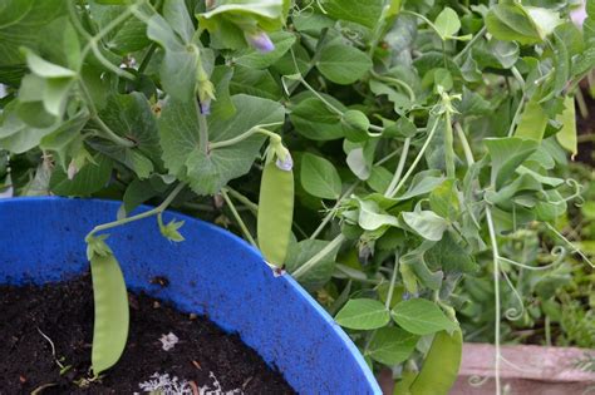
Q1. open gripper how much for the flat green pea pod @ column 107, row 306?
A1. 1.8 cm, roughly.

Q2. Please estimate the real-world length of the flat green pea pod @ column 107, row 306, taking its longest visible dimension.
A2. Approximately 7.5 cm.

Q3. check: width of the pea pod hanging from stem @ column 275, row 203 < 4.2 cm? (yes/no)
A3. Yes.

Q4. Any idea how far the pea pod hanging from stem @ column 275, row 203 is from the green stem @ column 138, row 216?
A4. It's about 7.7 cm.

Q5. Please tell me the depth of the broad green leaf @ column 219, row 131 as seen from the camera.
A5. Approximately 66.2 cm.

